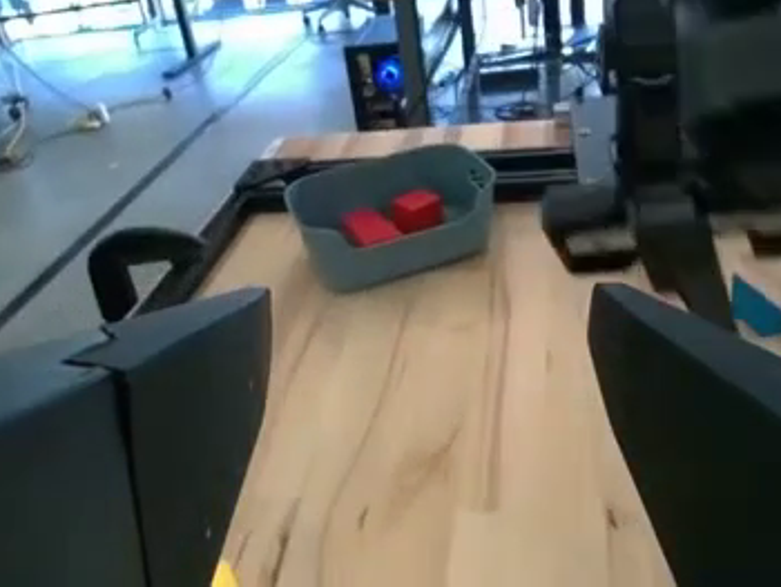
The blue block @ (759, 311) lies roughly 0.401 metres from the fingertips.
